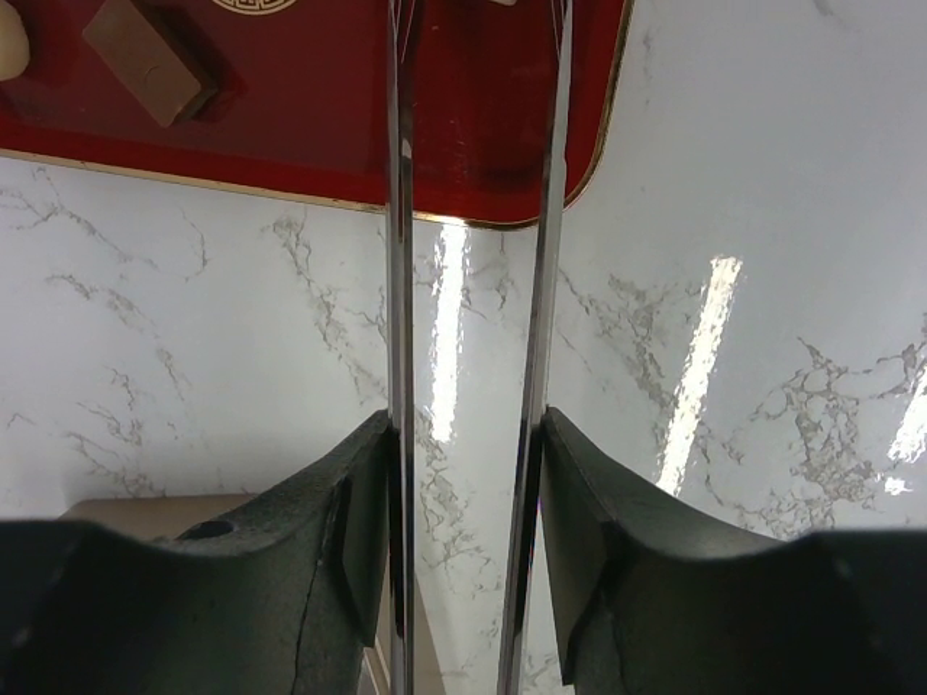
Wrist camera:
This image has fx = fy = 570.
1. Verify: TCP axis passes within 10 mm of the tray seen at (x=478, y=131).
no
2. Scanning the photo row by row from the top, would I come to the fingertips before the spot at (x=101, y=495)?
yes
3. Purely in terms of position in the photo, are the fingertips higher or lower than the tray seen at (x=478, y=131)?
lower
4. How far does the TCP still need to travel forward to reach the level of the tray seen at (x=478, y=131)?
0.096 m
